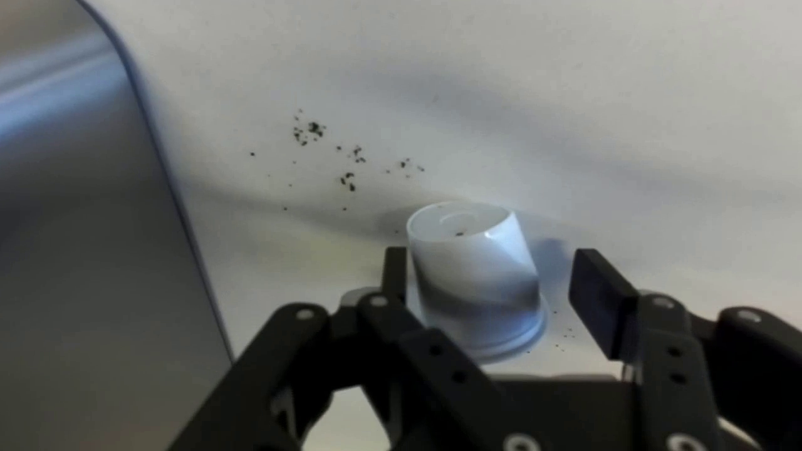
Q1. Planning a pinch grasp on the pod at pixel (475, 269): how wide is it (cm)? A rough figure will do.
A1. Around 4 centimetres

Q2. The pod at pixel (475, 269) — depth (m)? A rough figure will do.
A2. Around 0.15 metres

